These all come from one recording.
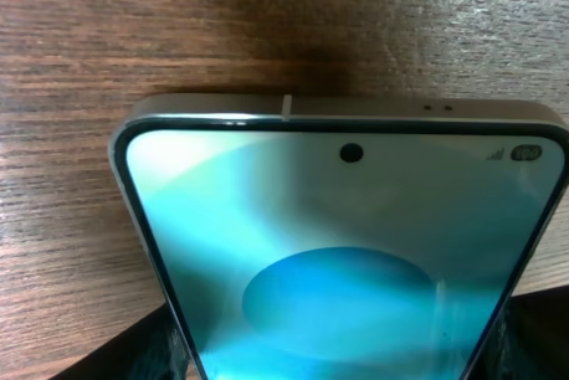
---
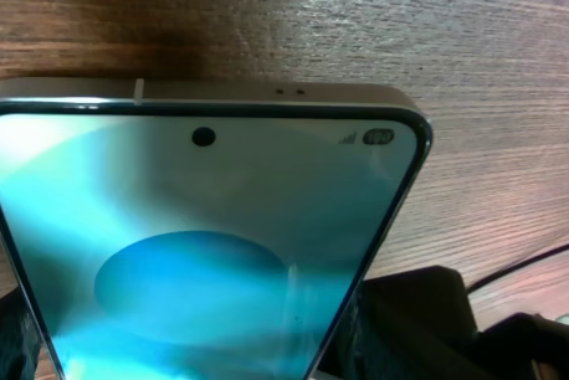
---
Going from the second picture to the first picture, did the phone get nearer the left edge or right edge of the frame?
right edge

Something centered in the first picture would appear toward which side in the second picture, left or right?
left

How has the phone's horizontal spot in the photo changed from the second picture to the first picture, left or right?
right

